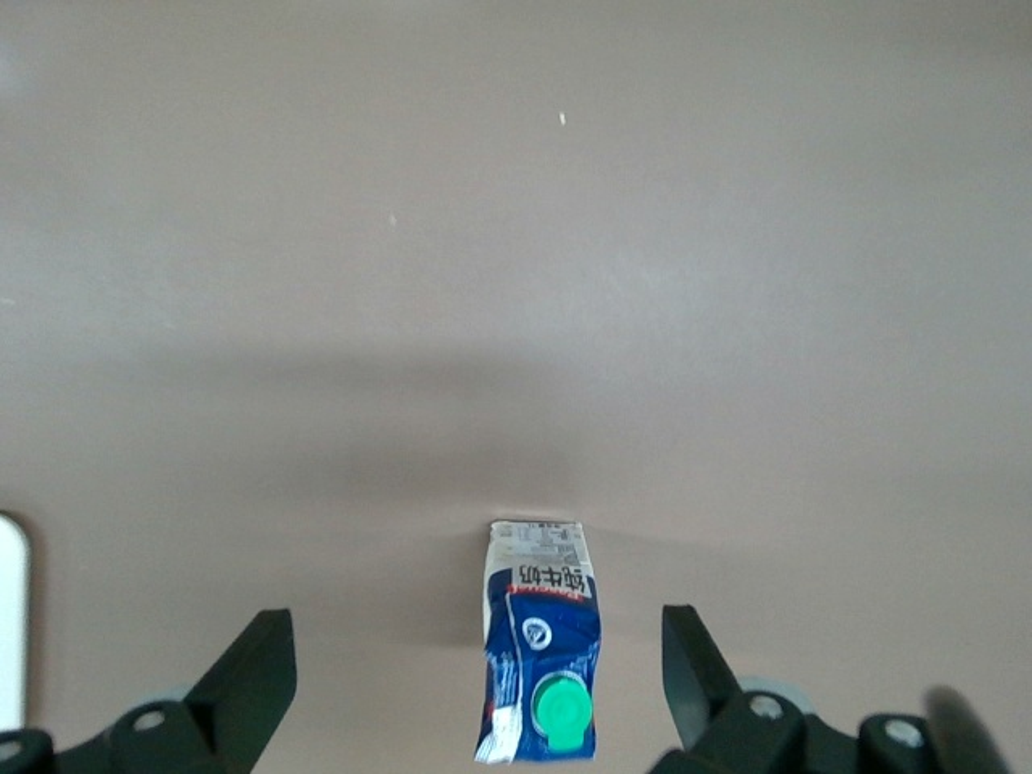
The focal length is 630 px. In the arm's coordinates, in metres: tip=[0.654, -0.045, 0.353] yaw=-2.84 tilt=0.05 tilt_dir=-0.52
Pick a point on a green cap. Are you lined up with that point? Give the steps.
Green cap: pixel (560, 697)
Where the gripper would land: (516, 428)
Gap right in the image: about 0.027 m
Gap up in the image: about -0.116 m
Image right, in the arm's axes = (cos(yaw), sin(yaw)) = (cos(-2.84), sin(-2.84)) = (-0.955, -0.297)
Image up, in the arm's axes = (-sin(yaw), cos(yaw)) = (0.297, -0.955)
Move = gap right * image right + gap up * image up = 0.027 * (-0.955, -0.297) + (-0.116) * (0.297, -0.955) = (-0.060, 0.103) m
Target = tip + move = (0.654, -0.045) + (-0.060, 0.103) = (0.594, 0.058) m
Distance to move = sqrt((-0.060)^2 + 0.103^2) = 0.119 m
Lined up (within 0.02 m)? 0.119 >= 0.02, so no
